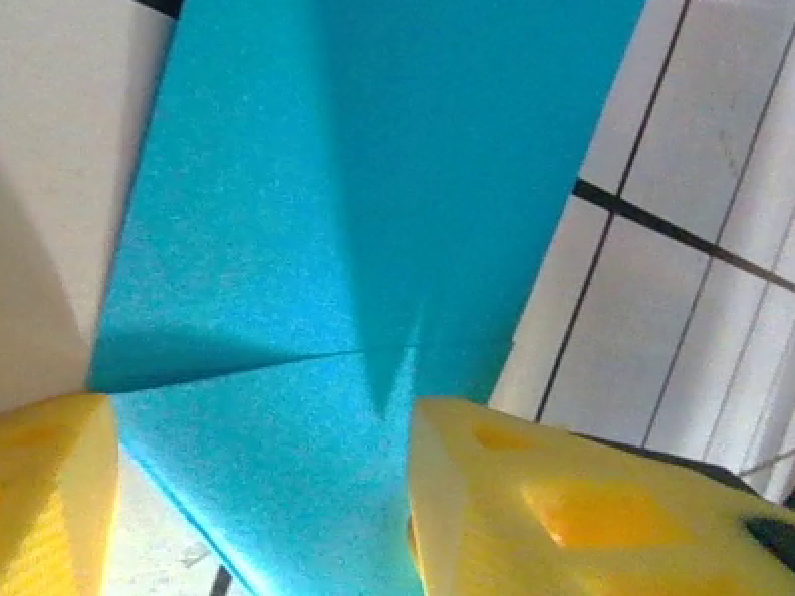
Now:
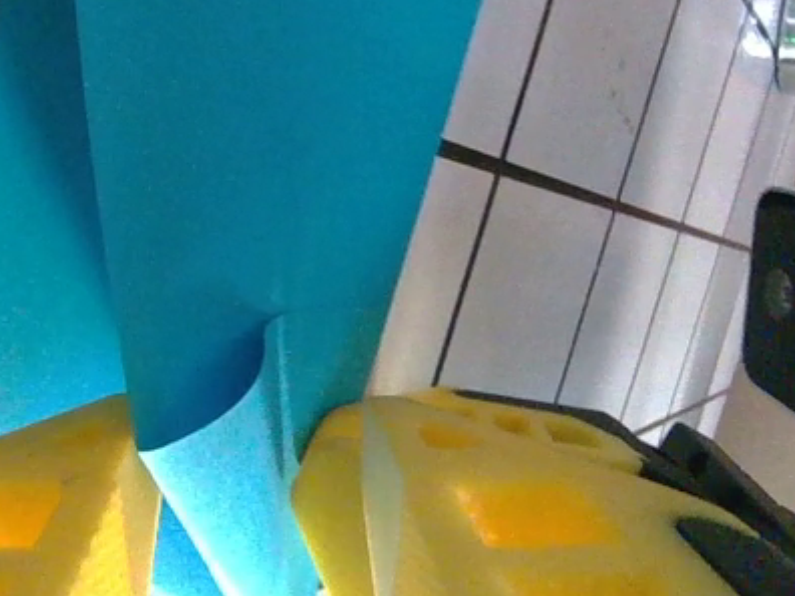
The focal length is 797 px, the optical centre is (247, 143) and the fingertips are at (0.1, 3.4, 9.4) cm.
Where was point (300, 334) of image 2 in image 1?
[426, 372]
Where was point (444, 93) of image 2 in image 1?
[583, 128]
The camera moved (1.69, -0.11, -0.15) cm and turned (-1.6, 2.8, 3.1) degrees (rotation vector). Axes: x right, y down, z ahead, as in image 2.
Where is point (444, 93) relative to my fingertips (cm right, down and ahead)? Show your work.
Same point in image 1: (583, 128)
Lens distortion: small
Without the rotation = (583, 128) rotated by (1.6, -2.8, -3.1) degrees = (537, 89)
Shift in x = 537 − 444 = 93 px
Pixels from centre = 537 − 247 = 290 px
Depth = (focal length × move right − pixels from centre × move ahead) ÷ shift = (797 × 1.69 − 290 × (-0.15)) ÷ 93 = (1346.93 − (-43.5)) ÷ 93 = 1390.43 ÷ 93 = 15.0 cm
Right of the camera = (x − centre x) × depth ÷ focal length = (444 − 247) × 15.0 ÷ 797 = 3.7 cm
Down from the camera = (y − centre y) × depth ÷ focal length = (93 − 143) × 15.0 ÷ 797 = -0.9 cm
From the fingertips = (right, down, depth) − fingertips = (3.7, -0.9, 15.0) − (0.1, 3.4, 9.4) = (3.6, -4.3, 5.6) cm
Between the fingers? no
